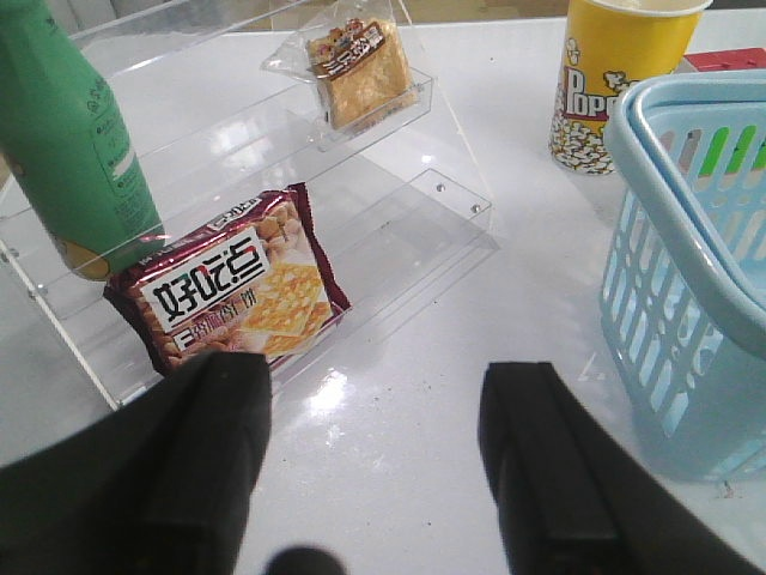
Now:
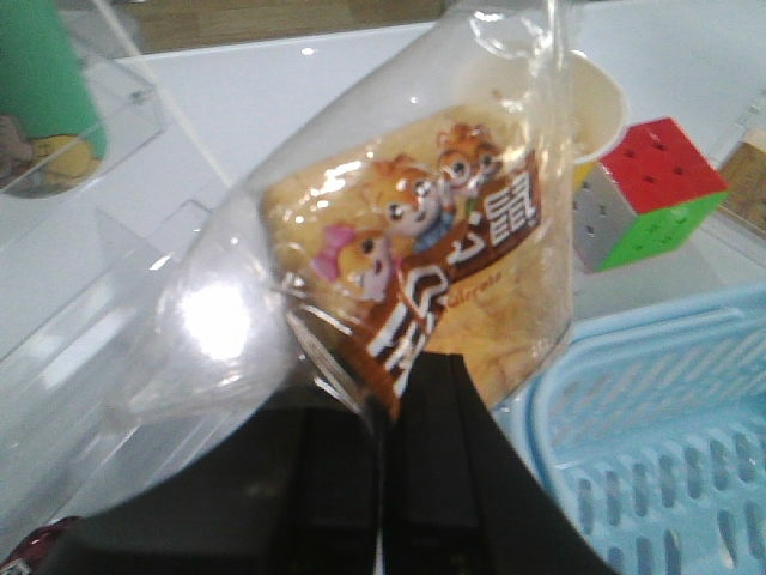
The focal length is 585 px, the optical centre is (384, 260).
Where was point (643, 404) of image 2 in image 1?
[729, 209]
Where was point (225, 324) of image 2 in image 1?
out of view
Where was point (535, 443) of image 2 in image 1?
[628, 117]
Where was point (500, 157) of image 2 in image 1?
out of view
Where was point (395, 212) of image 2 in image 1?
out of view
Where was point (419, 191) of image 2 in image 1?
out of view
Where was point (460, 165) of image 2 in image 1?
out of view
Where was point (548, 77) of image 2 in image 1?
out of view
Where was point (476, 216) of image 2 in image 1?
out of view
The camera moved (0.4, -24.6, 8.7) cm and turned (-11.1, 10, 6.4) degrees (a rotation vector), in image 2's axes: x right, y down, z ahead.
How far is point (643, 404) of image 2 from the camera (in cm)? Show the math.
Same point in image 1: (729, 209)
Lens distortion: small
Without the rotation = (729, 209) rotated by (11.1, -10, -6.4) degrees = (600, 69)
Shift in y = 69 - 404 = -335 px
Pixels from centre = 69 - 260 = -191 px
Depth = (focal length * move down - pixels from centre * move ahead) / shift = (585 * (-24.6) - (-191) * 8.7) / (-335) = (-14391 - (-1661.7)) / (-335) = -12729.3 / (-335) = 38.0 cm
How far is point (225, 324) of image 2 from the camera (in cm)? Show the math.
Same point in image 1: out of view, so can't triangulate
Estimated depth ~ 10.4 cm
